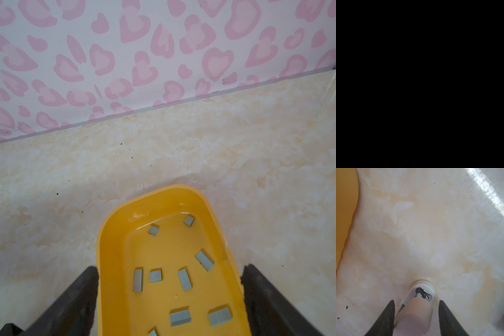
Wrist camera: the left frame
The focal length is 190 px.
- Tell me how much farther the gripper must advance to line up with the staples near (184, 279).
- 10.8 centimetres
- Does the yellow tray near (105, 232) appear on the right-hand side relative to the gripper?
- no
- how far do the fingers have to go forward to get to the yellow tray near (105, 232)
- 14.4 centimetres
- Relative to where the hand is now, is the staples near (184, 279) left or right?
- right
